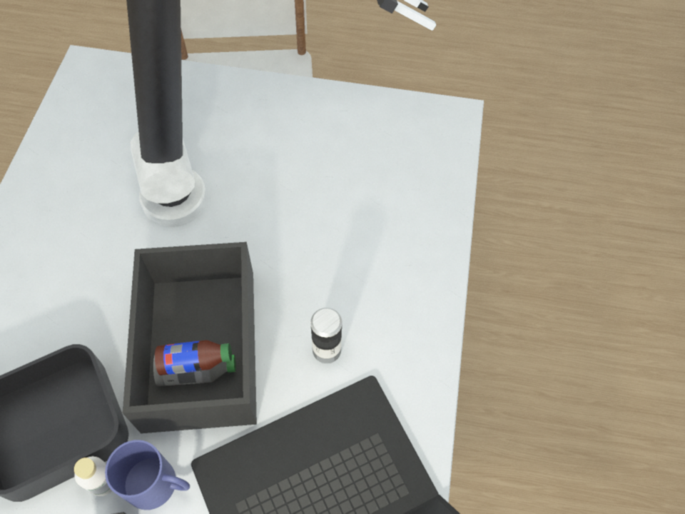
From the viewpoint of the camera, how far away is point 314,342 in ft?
3.916

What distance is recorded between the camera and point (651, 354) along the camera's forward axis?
2.233 meters

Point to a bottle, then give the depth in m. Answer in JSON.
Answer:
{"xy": [92, 475], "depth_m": 1.070}

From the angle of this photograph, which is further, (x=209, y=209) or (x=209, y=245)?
(x=209, y=209)

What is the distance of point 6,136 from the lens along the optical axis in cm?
263.7

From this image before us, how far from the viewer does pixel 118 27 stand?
2.932 m

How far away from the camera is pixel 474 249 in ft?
7.932

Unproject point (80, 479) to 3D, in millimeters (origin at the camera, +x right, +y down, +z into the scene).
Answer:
(-406, 345, 1072)

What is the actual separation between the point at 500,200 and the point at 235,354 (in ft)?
5.002

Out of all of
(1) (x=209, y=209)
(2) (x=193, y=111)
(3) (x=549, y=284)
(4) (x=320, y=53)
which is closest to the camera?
(1) (x=209, y=209)

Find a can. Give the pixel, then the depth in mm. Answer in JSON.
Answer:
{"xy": [326, 335], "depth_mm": 1145}

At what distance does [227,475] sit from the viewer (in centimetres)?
114.8

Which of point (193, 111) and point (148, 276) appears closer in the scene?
point (148, 276)

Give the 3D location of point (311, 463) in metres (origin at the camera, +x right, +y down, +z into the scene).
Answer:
(-0.052, 0.347, 1.159)

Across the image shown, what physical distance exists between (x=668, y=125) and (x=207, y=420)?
7.550 feet

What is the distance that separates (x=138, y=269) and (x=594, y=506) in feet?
4.968

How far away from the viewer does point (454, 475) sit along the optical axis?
2.038 metres

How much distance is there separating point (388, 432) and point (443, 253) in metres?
0.382

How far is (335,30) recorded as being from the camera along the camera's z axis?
2.940 m
